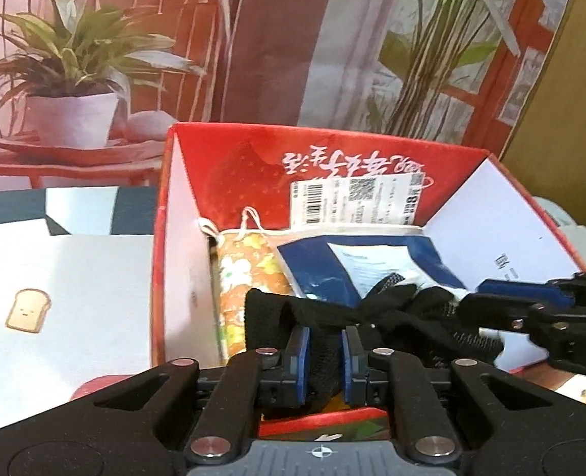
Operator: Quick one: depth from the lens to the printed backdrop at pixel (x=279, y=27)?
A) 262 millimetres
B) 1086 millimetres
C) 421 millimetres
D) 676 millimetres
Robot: C
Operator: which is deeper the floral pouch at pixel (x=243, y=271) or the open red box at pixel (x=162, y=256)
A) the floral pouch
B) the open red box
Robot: A
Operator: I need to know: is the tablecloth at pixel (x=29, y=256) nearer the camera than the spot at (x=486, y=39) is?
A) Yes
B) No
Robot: A
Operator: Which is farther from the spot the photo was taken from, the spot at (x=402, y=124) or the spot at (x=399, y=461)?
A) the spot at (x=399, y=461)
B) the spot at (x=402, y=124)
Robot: B
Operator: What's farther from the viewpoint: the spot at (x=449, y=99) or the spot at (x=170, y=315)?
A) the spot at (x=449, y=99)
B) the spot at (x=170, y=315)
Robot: A
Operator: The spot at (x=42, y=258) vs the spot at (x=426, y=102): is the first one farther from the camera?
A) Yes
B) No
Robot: B
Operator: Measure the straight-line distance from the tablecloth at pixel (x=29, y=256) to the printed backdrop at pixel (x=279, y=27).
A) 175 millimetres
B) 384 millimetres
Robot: B
